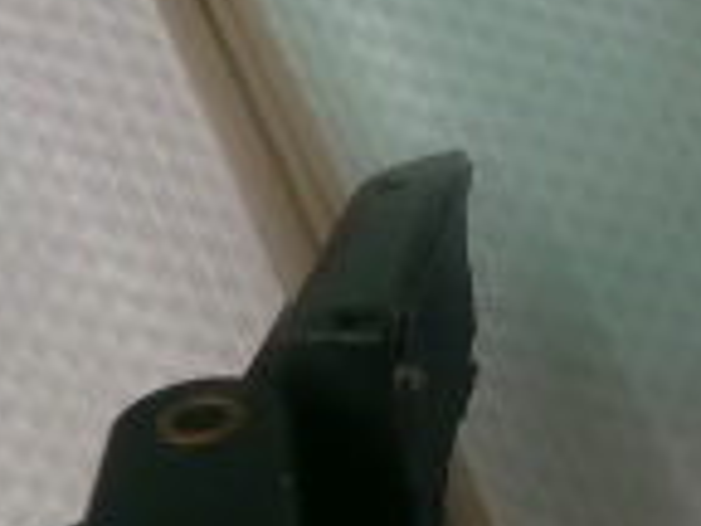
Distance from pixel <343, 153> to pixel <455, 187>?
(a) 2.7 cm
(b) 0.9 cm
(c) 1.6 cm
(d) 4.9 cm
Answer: d
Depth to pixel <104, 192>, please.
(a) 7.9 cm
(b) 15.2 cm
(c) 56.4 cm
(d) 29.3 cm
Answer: b
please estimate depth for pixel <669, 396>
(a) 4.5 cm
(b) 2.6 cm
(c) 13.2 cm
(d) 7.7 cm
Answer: c
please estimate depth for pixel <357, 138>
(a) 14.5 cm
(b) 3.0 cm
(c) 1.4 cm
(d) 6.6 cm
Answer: a
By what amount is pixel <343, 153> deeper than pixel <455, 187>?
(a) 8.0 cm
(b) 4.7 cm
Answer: b
